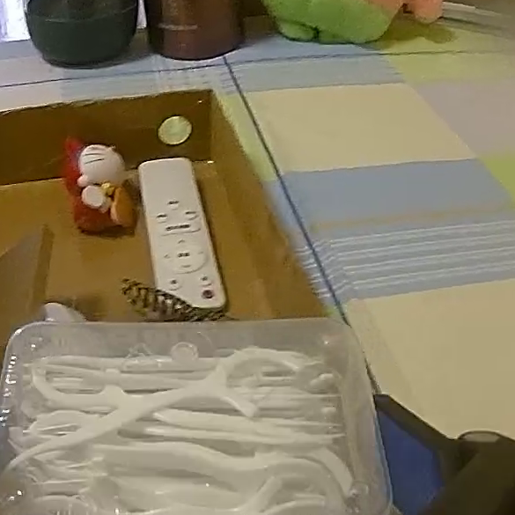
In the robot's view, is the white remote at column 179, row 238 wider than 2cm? yes
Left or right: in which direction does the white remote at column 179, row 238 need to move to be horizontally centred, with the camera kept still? right
